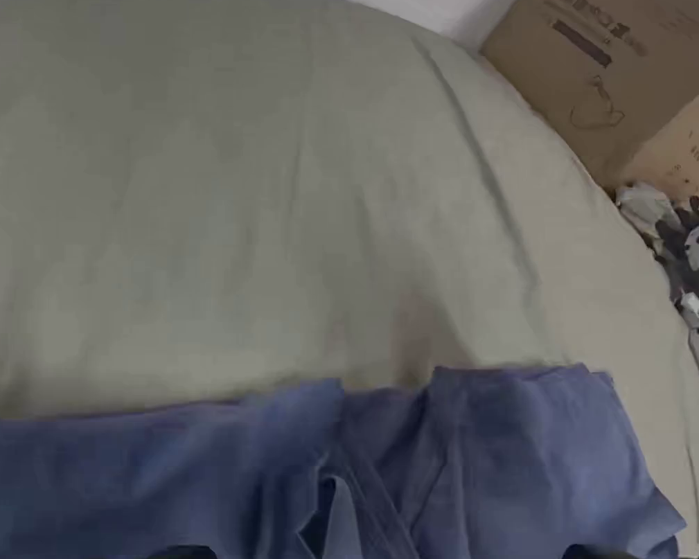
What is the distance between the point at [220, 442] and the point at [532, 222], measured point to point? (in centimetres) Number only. 38.4
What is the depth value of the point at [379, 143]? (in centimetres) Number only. 36.2
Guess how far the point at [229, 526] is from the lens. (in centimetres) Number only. 12.3
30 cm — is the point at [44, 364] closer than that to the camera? Yes
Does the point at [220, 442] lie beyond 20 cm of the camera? No
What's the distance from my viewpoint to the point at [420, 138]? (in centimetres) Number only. 40.7
